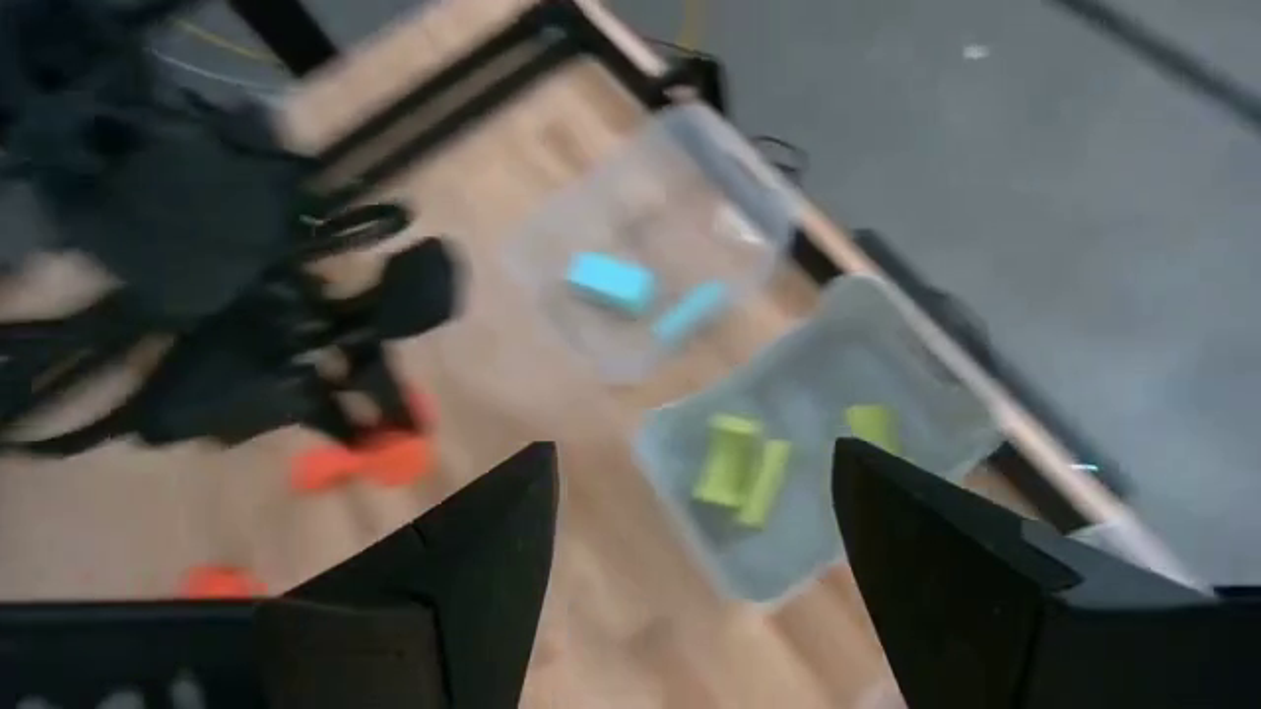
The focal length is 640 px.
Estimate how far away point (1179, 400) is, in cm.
123.3
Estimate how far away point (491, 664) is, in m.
0.074
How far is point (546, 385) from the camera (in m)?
0.521
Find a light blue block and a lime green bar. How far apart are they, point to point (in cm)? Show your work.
Light blue block: pixel (611, 278), depth: about 50.5 cm
Lime green bar: pixel (869, 416), depth: about 44.9 cm
Gap across the image: about 21.2 cm
Depth gap = 50.5 - 44.9 = 5.6 cm
Straight-line distance = sqrt(gap across the image^2 + depth gap^2) = sqrt(21.2^2 + 5.6^2) = 21.9 cm
